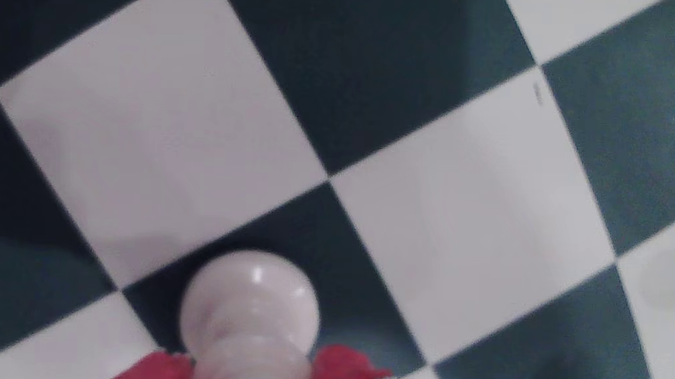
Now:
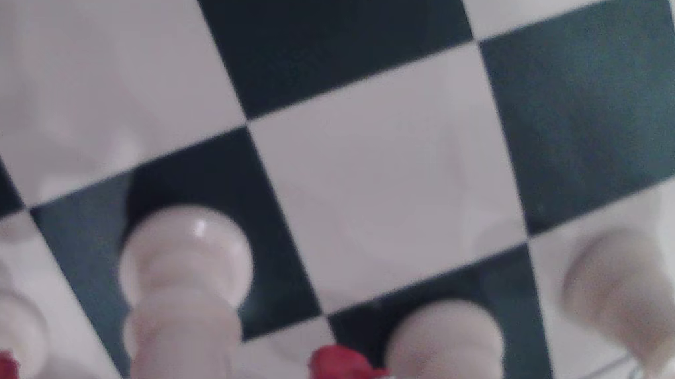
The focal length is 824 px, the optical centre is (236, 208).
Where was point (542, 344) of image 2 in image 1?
out of view
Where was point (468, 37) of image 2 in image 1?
[420, 364]
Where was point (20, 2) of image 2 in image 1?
out of view
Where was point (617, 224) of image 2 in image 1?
out of view
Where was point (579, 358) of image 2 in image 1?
out of view
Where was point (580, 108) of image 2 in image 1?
out of view
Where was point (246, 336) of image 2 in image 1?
out of view
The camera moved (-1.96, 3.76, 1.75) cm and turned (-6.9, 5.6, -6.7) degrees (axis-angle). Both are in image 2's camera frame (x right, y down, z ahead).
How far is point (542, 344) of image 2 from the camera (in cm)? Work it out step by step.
Match in image 1: out of view, so can't triangulate
Estimated depth ~ 13.9 cm
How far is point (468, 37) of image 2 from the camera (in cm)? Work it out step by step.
Match in image 1: (420, 364)
Lens distortion: too large to triangulate
Estimated depth ~ 11.5 cm
